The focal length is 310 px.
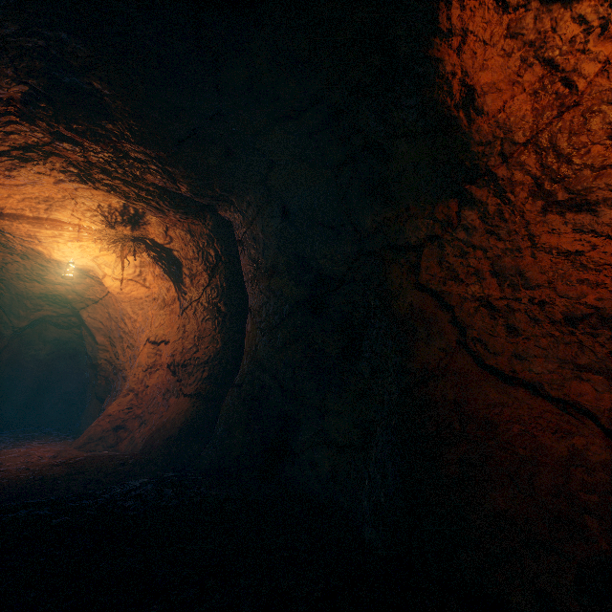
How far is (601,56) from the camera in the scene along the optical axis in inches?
101

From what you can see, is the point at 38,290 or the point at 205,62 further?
the point at 38,290

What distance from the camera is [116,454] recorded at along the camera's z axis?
4.94 meters

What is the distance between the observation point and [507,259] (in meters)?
3.06

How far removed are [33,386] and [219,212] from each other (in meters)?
9.44

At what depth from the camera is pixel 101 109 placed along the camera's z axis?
13.0ft

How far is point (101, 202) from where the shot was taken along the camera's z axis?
20.7 ft

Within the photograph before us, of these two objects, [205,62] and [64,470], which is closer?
[205,62]

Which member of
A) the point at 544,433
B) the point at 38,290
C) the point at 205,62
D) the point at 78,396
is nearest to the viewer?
the point at 544,433

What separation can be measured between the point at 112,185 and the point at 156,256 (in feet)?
8.25

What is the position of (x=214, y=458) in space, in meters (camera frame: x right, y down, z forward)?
(-1.25, 2.09, 4.19)

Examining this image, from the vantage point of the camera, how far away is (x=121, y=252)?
7172 mm

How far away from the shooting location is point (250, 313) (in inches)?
224

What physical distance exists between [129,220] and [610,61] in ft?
25.6

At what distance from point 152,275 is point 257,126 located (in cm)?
514

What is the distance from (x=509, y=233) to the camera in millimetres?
3037

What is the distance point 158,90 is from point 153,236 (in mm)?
3881

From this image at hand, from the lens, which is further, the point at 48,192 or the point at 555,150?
the point at 48,192

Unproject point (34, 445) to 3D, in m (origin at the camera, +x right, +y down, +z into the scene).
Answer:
(-6.45, 3.31, 7.28)

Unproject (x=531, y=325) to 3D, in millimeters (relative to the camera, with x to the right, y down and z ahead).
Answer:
(2090, 182, 2840)

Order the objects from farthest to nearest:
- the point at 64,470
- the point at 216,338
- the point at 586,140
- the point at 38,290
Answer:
the point at 38,290, the point at 216,338, the point at 64,470, the point at 586,140

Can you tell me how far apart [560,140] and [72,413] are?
13.8 metres

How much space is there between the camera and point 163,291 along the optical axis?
7867mm
